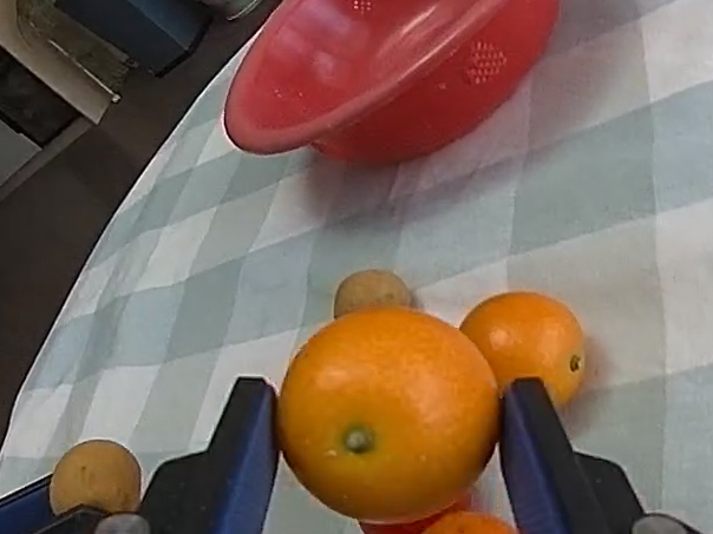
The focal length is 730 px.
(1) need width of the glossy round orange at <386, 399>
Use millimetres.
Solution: Close to 36 millimeters.
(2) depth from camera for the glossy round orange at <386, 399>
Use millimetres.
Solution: The camera is 108 millimeters from the glossy round orange at <386, 399>.
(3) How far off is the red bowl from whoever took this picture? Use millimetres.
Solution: The camera is 406 millimeters from the red bowl.
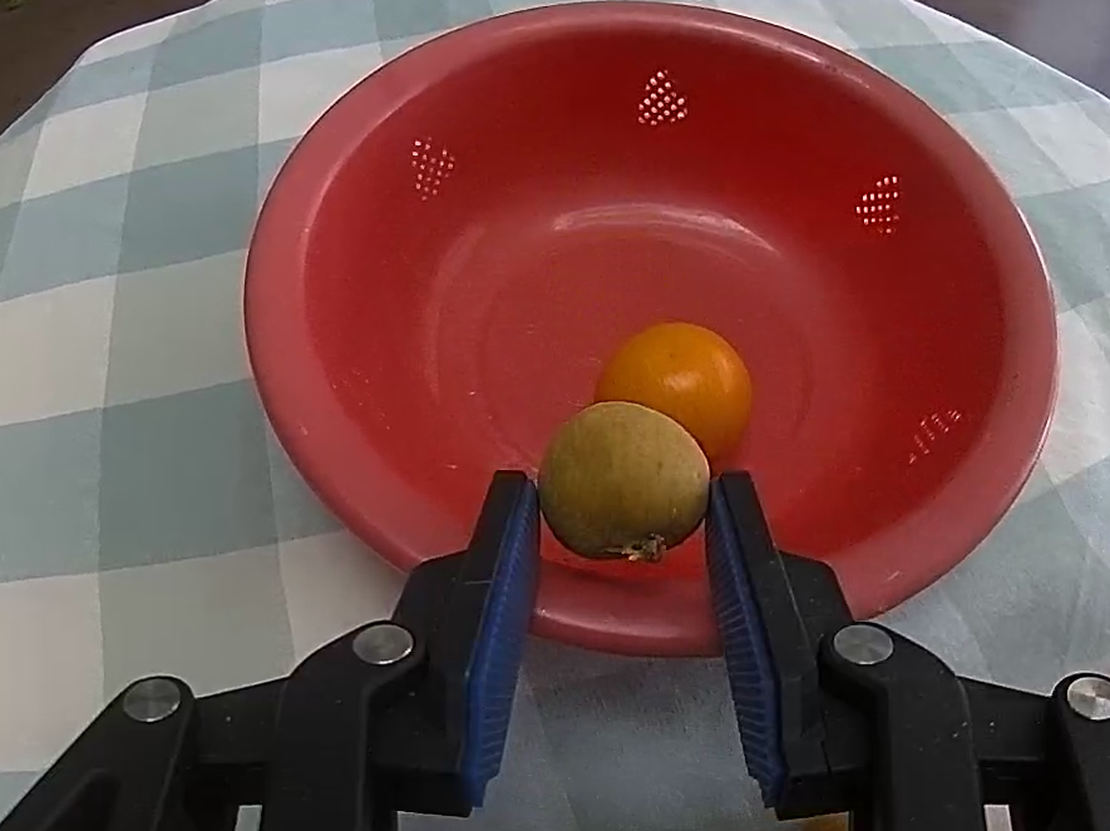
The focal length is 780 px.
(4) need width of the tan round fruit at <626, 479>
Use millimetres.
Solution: Close to 26 millimeters.
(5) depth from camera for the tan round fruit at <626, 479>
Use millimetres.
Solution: The camera is 114 millimeters from the tan round fruit at <626, 479>.
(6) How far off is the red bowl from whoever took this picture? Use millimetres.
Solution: The camera is 246 millimeters from the red bowl.
